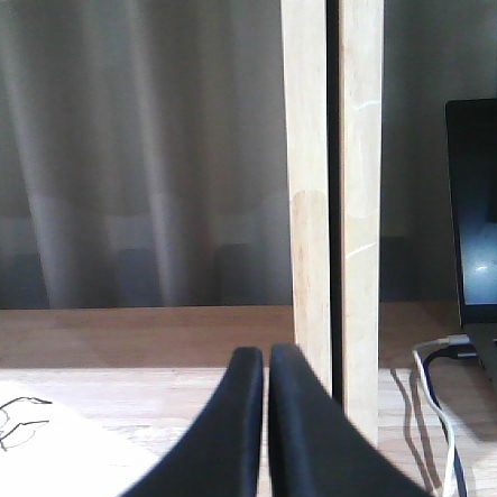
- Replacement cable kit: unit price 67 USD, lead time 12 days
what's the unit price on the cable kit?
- 67 USD
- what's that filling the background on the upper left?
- It's a grey curtain hanging in folds.
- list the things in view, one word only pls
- Posts
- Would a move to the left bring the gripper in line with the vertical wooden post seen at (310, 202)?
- No
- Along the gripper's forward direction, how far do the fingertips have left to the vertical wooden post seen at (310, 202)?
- 0.137 metres
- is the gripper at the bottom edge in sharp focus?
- No, it's blurry
